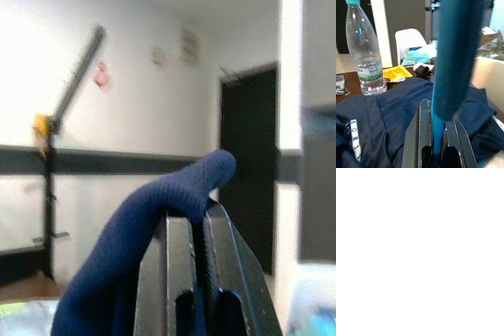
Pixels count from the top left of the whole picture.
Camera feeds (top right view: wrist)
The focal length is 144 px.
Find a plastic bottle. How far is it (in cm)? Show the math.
Location: (365, 59)
Opposite edges: (348, 49), (378, 44)
Apparent size = sqrt((378 - 348)^2 + (49 - 44)^2) = 30 px
Real size: about 6.7 cm
Distance from the camera = focal length * real size / apparent size = 144 * 6.7 / 30 = 32.2 cm
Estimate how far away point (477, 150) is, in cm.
20.9
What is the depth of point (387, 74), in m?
0.505
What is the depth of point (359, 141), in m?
0.223
